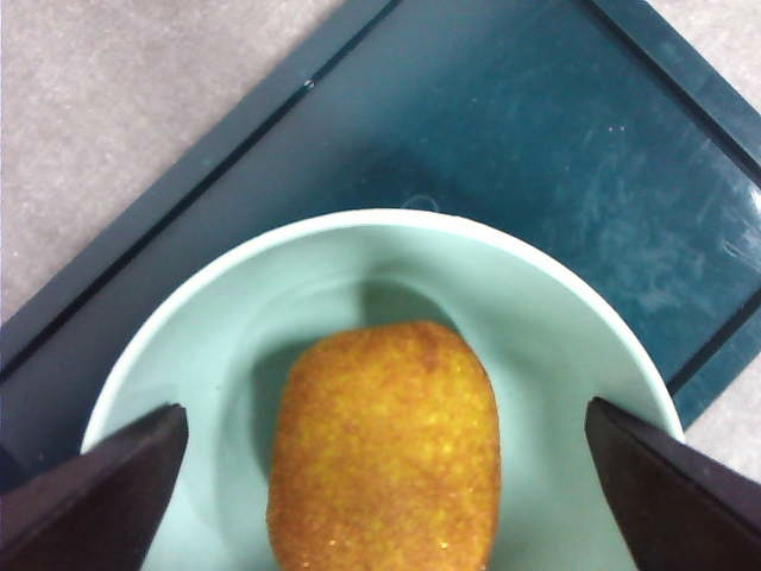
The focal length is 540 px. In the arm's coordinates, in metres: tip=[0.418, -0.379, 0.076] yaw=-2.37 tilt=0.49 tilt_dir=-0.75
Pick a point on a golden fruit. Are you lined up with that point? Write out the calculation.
Golden fruit: at (387, 446)
Where the gripper would land: (394, 415)
Error right in the picture: about -0.001 m
Error up in the picture: about -0.006 m
Picture right, in the arm's axes = (cos(yaw), sin(yaw)) = (cos(-2.37), sin(-2.37)) = (-0.717, -0.697)
Picture up, in the arm's axes = (-sin(yaw), cos(yaw)) = (0.697, -0.717)
Move = error right * picture right + error up * picture up = -0.001 * (-0.717, -0.697) + (-0.006) * (0.697, -0.717) = (-0.003, 0.005) m
Goal = tip + move = (0.418, -0.379) + (-0.003, 0.005) = (0.415, -0.374) m
Distance to move = sqrt((-0.003)^2 + 0.005^2) = 0.006 m
Lined up (within 0.02 m)? 0.006 < 0.02, so yes
